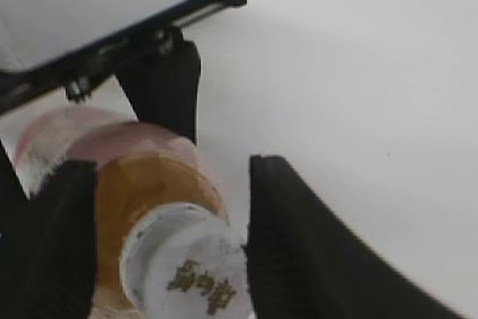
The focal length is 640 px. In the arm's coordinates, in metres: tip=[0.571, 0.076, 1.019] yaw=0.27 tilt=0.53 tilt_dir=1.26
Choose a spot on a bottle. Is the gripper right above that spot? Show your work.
Bottle: at (172, 263)
Where the gripper would land: (87, 155)
Gap right in the image ~ 0.006 m
Gap up in the image ~ -0.016 m
Image right, in the arm's axes = (cos(yaw), sin(yaw)) = (cos(0.27), sin(0.27)) = (0.964, 0.267)
Image up, in the arm's axes = (-sin(yaw), cos(yaw)) = (-0.267, 0.964)
Move = gap right * image right + gap up * image up = 0.006 * (0.964, 0.267) + (-0.016) * (-0.267, 0.964) = (0.010, -0.014) m
New position = tip + move = (0.571, 0.076) + (0.010, -0.014) = (0.581, 0.062) m
Length of the move = sqrt(0.010**2 + (-0.014)**2) = 0.017 m
Lined up (within 0.02 m)? 0.017 < 0.02, so yes
